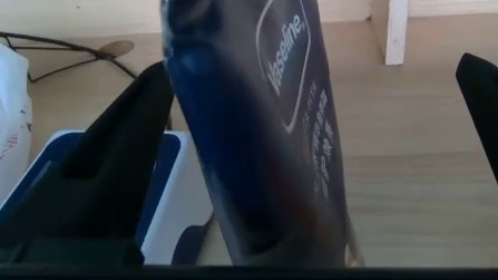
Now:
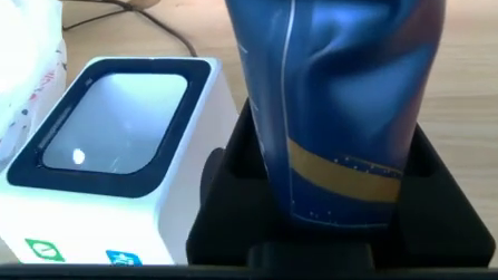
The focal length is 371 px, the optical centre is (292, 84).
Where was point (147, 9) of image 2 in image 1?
[119, 57]
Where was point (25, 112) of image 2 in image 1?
out of view
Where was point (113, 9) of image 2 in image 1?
[84, 58]
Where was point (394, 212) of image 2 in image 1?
on the gripper
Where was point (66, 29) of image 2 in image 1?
[33, 81]
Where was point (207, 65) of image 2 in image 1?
[177, 141]
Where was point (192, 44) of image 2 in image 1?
hidden
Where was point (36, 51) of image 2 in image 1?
out of view
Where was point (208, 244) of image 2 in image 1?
on the gripper
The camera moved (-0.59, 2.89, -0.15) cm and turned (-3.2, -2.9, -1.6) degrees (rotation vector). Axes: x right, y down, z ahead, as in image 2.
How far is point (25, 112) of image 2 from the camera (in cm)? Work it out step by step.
Same point in image 1: out of view, so can't triangulate
Depth ≈ 26.8 cm
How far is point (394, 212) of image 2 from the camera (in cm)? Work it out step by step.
Same point in image 1: it moves with the camera, so can't triangulate
Depth ≈ 7.2 cm
